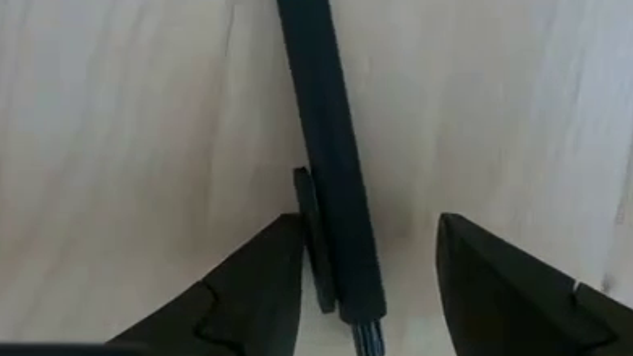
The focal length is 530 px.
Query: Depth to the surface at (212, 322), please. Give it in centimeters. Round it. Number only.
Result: 6
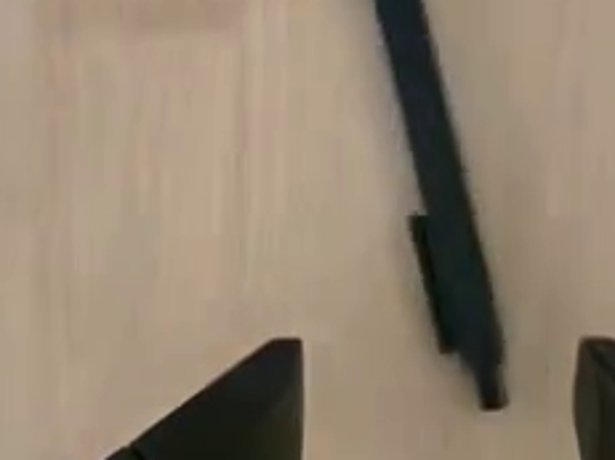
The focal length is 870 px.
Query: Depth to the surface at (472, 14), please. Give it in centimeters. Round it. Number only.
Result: 18
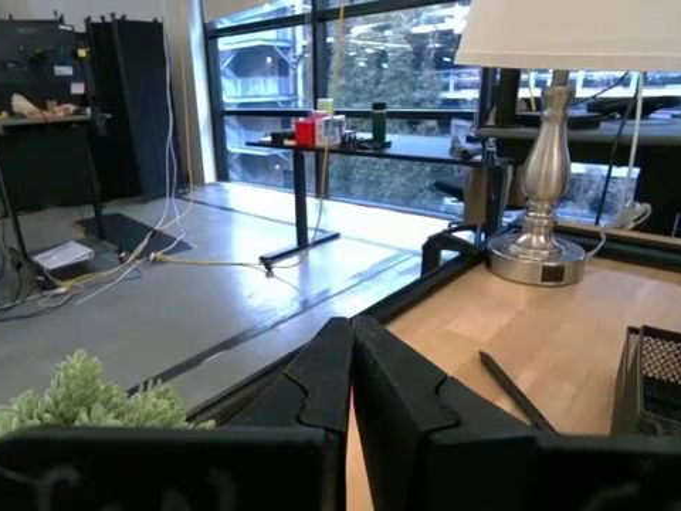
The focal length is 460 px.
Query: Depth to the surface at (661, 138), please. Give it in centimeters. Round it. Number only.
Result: 92
